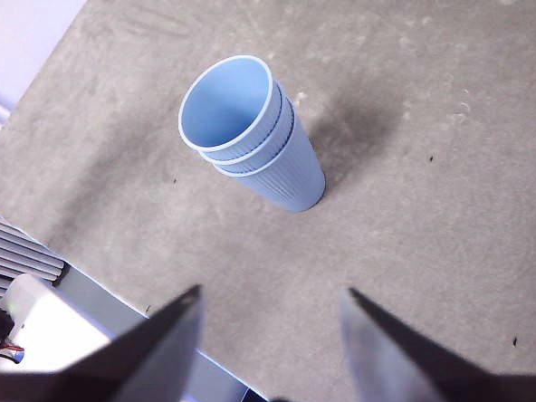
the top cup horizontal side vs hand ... left
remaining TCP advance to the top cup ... 24 centimeters
